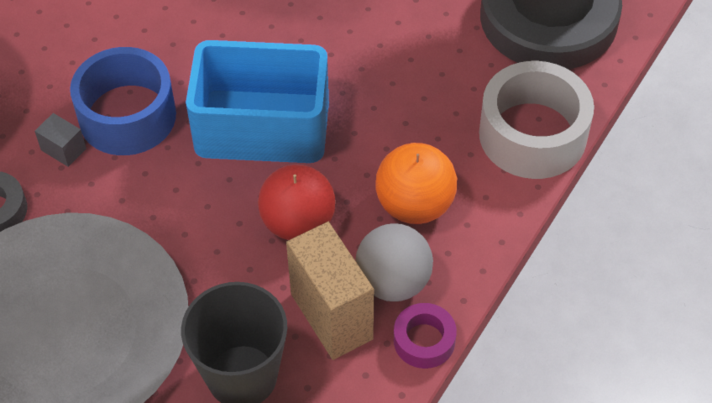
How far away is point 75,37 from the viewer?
133.3 cm

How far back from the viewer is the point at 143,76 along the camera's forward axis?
1.282 m

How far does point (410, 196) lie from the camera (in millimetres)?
1157

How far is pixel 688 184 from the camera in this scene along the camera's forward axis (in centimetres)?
230.2

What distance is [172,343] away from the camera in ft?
3.670

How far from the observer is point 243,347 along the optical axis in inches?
44.58

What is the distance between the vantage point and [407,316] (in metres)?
1.132

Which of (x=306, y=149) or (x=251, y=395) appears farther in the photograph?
(x=306, y=149)

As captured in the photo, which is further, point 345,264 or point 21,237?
point 21,237

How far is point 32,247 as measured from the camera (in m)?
1.179

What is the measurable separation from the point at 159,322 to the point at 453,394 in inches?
39.97

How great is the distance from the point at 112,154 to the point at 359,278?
1.019ft

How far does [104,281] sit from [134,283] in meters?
0.028

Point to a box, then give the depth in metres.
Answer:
(331, 290), 1.067 metres

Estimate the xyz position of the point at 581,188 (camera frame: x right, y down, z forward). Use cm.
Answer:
(38.9, -2.2, 229.8)

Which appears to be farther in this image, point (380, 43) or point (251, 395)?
point (380, 43)

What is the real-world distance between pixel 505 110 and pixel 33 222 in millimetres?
453

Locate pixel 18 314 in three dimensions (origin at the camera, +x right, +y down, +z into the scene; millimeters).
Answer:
(-291, 98, 1151)
